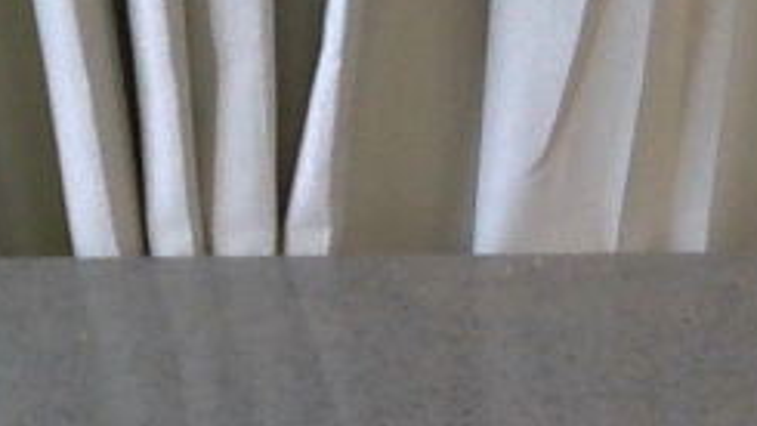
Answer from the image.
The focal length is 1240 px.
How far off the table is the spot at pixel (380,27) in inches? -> Its height is 5.0 inches.
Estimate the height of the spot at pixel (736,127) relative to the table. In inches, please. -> Its height is 2.9 inches.
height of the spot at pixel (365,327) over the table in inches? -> Its height is 0.0 inches.
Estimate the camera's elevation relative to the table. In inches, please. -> The camera is at 12.1 inches.
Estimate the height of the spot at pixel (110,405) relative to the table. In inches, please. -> It's 0.0 inches up.
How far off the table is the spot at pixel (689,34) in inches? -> Its height is 4.8 inches.
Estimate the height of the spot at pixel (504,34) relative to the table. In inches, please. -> It's 5.0 inches up.
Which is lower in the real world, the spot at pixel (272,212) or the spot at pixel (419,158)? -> The spot at pixel (272,212) is lower.
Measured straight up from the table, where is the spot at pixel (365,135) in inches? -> Its height is 2.7 inches.
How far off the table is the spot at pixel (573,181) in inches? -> It's 1.9 inches up.
